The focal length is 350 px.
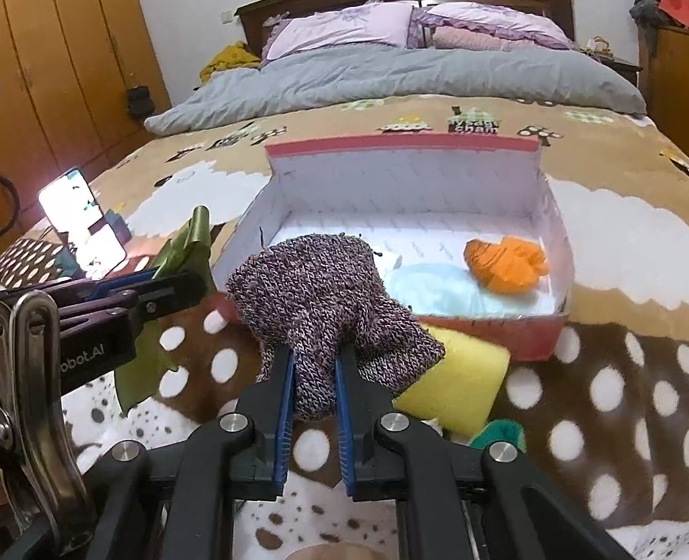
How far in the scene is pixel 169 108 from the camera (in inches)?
95.02

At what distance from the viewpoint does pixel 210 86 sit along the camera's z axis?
4.013 ft

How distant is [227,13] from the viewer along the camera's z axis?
1.827m

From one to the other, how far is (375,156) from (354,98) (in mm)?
679

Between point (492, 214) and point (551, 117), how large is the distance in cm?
51.2

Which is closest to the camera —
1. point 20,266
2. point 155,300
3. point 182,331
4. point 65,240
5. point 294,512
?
point 155,300

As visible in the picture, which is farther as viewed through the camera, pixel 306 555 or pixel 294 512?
pixel 294 512

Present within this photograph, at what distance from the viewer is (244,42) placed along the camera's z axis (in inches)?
76.51

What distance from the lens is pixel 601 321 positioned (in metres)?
0.226

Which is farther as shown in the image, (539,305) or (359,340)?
(539,305)

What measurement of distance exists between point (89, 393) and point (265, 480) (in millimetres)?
300

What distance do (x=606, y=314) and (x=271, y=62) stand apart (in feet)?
5.345

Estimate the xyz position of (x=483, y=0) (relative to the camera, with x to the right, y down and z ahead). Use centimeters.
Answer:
(80.7, -150.7, 137.5)

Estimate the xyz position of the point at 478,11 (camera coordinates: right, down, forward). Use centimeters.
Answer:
(61.0, -113.8, 111.2)

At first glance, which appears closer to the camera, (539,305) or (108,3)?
(539,305)

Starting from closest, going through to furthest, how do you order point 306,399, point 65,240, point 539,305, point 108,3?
point 306,399
point 539,305
point 65,240
point 108,3

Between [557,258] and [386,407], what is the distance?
0.726 ft

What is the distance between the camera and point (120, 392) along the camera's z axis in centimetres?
14.0

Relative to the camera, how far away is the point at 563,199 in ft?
1.195

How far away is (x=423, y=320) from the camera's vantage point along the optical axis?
0.209 metres

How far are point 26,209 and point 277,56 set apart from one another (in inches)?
66.65

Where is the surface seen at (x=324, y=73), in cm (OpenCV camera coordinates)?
(-5.4, -64.2, 96.7)

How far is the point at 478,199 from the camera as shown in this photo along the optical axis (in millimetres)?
322
